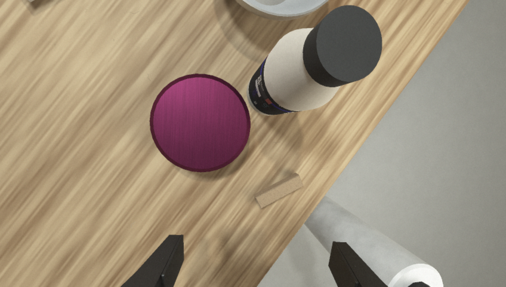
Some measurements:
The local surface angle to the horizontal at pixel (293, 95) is 67°.
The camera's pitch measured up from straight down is 12°.
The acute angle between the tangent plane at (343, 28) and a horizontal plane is 0°.
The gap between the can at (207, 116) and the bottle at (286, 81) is 0.8 centimetres.
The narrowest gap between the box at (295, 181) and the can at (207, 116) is 5.0 centimetres.
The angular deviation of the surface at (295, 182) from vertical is 90°.
